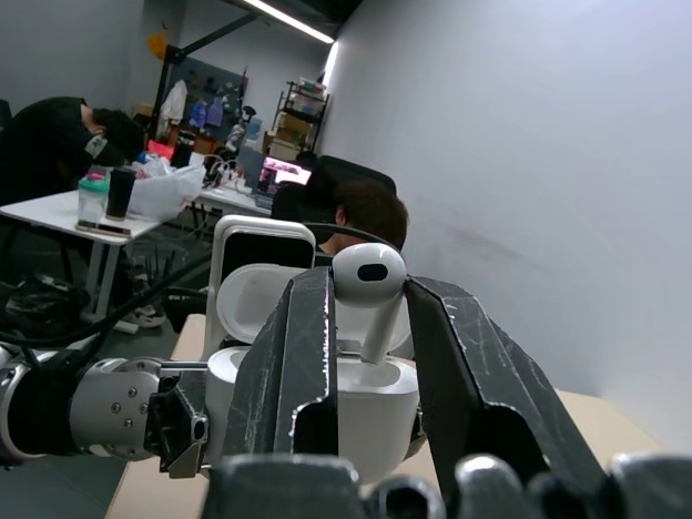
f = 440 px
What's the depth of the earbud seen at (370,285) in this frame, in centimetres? I'd say 10.5 centimetres.
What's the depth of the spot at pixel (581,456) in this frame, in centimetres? I'd say 5.8 centimetres.
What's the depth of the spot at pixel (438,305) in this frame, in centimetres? I'd say 7.9 centimetres.
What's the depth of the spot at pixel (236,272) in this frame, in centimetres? I'd say 18.9 centimetres.
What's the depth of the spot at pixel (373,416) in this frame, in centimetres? I'd say 12.1 centimetres.
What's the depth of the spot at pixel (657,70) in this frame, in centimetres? I'd say 86.5 centimetres.
